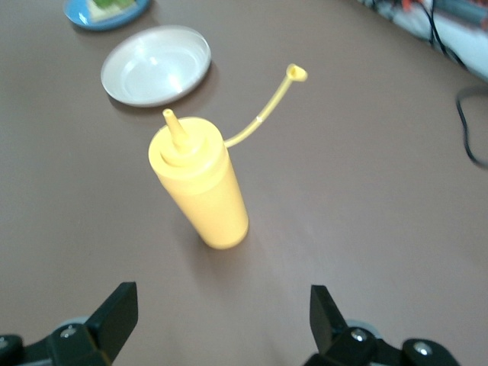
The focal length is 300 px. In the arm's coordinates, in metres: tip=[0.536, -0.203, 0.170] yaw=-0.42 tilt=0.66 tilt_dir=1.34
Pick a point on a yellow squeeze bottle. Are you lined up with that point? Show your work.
Yellow squeeze bottle: pixel (188, 154)
Where the gripper would land if lowered straight down: (258, 322)
Error right in the image ~ -0.031 m
Error up in the image ~ 0.100 m
Image right, in the arm's axes = (cos(yaw), sin(yaw)) = (cos(-0.42), sin(-0.42)) = (0.913, -0.408)
Image up, in the arm's axes = (-sin(yaw), cos(yaw)) = (0.408, 0.913)
Move = error right * image right + error up * image up = -0.031 * (0.913, -0.408) + 0.100 * (0.408, 0.913) = (0.012, 0.104) m
Target = tip + move = (0.536, -0.203) + (0.012, 0.104) = (0.548, -0.099) m
Distance to move = sqrt(0.012**2 + 0.104**2) = 0.105 m
Lined up (within 0.02 m)? 0.105 >= 0.02, so no
